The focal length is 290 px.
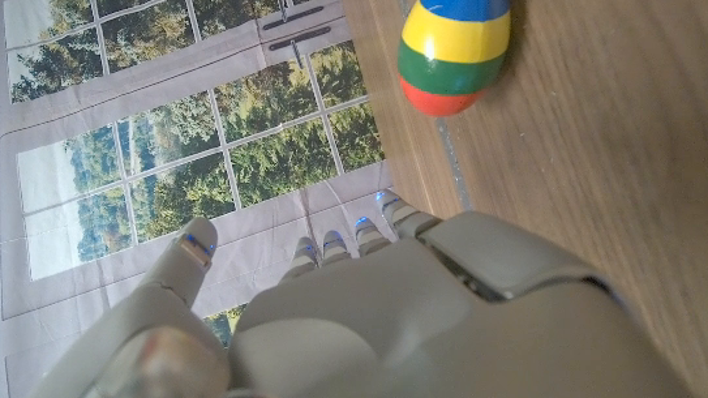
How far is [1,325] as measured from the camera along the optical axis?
45.3 centimetres

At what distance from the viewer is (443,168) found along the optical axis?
30.2 cm

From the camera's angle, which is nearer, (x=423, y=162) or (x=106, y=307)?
(x=423, y=162)

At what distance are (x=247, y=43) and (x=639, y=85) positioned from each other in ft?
1.945

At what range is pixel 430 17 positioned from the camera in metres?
0.150

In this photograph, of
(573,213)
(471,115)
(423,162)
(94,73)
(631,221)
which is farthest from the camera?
(94,73)

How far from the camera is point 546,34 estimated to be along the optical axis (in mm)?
147

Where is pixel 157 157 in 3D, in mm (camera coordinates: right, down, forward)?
(-375, -73, 516)

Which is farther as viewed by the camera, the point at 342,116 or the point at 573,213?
the point at 342,116

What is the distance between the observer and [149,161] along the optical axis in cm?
51.4

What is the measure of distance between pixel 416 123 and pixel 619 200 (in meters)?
0.226

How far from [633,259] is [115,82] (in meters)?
0.755

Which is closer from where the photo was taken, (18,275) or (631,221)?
(631,221)

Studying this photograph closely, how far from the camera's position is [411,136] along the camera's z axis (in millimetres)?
371

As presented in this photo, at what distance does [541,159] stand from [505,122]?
33mm

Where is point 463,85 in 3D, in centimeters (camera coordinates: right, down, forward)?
(5.8, -5.6, 16.3)

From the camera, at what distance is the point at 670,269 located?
125mm

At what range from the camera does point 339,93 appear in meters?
0.552

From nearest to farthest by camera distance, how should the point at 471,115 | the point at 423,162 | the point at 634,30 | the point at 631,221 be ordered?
the point at 634,30
the point at 631,221
the point at 471,115
the point at 423,162

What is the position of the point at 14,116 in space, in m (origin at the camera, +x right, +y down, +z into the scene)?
(-0.678, -0.151, 0.512)

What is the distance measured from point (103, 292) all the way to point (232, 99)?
1.299ft

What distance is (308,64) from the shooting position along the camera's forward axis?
55.5cm

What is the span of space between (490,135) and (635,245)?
99 mm
